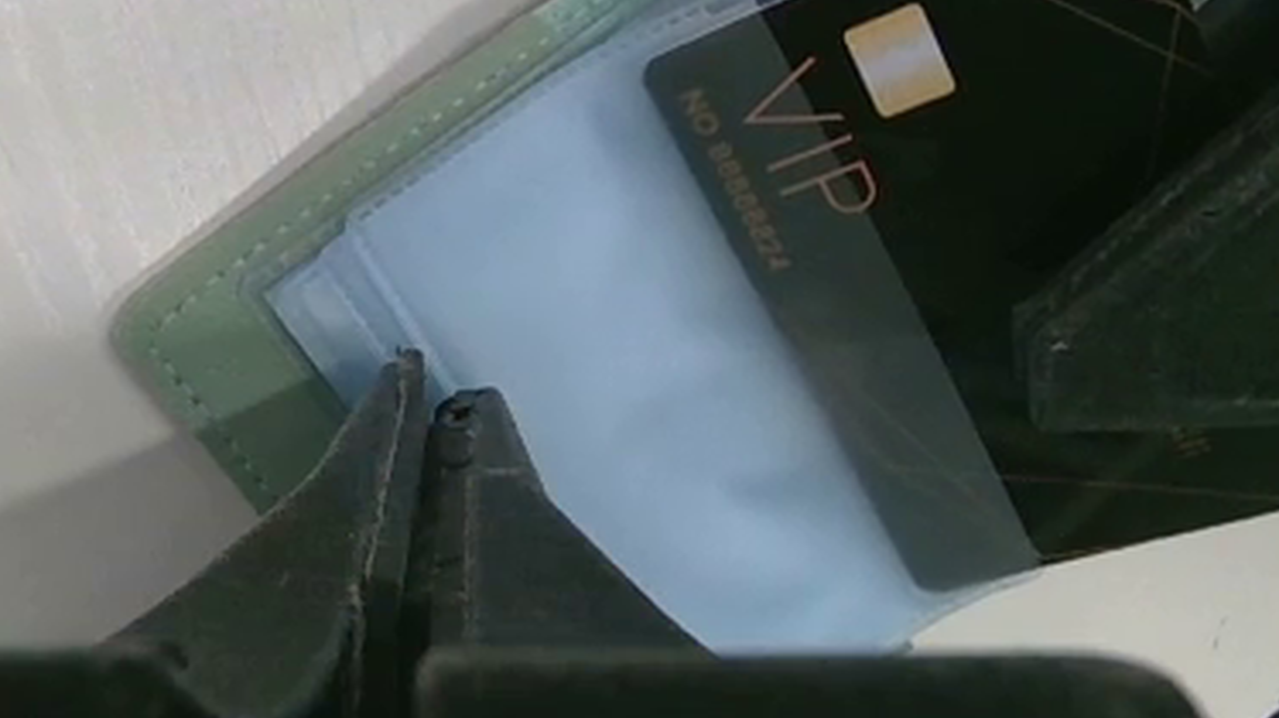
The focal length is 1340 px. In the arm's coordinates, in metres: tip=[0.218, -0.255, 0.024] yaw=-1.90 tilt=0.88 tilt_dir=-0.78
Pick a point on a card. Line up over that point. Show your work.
Card: pixel (948, 114)
Going straight down, the gripper lands at: (411, 400)
Gap right in the picture ≈ 0.047 m
Gap up in the picture ≈ 0.034 m
Picture right, in the arm's axes = (cos(yaw), sin(yaw)) = (cos(-1.90), sin(-1.90)) = (-0.323, -0.946)
Picture up, in the arm's axes = (-sin(yaw), cos(yaw)) = (0.946, -0.323)
Move = gap right × picture right + gap up × picture up = 0.047 × (-0.323, -0.946) + 0.034 × (0.946, -0.323) = (0.017, -0.055) m
Target = tip + move = (0.218, -0.255) + (0.017, -0.055) = (0.235, -0.310) m
Distance to move = √(0.017² + (-0.055)²) = 0.058 m
Lined up before moving (within 0.02 m)? 0.058 ≥ 0.02, so no
